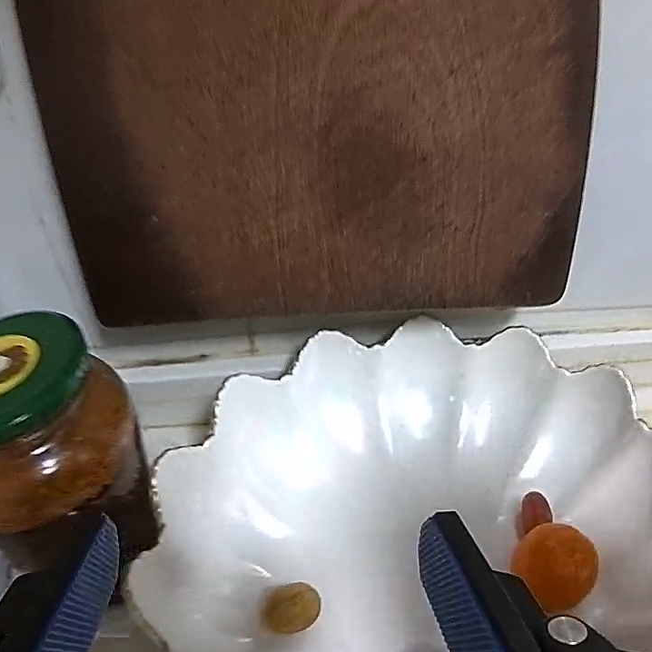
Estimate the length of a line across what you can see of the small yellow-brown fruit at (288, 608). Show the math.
Physical size ≈ 2.7 cm
Opposite edges: (262, 608), (321, 608)
Size in pixels = 321 − 262 = 59 px
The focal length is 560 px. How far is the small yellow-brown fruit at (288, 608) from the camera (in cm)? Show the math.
Distance = focal length × physical size ÷ size in pixels = 560 × 2.7 ÷ 59 = 25.6 cm
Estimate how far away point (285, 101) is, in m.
0.227
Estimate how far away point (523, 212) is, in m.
0.253
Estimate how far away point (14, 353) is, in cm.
22.3
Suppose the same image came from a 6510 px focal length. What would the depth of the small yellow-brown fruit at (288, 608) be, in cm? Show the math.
Distance = focal length × physical size ÷ size in pixels = 6510 × 2.7 ÷ 59 = 297.9 cm
